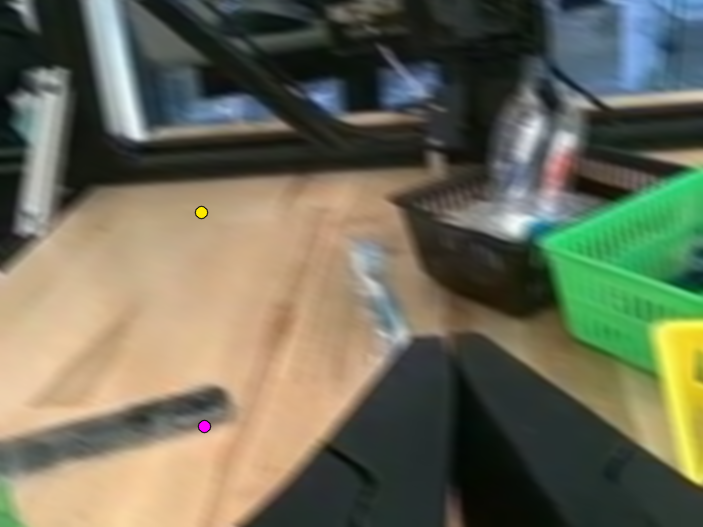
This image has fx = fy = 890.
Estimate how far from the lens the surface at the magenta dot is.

roughly 44.1 cm

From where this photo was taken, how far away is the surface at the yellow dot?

roughly 72.1 cm

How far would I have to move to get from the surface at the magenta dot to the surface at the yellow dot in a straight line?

roughly 30.8 cm

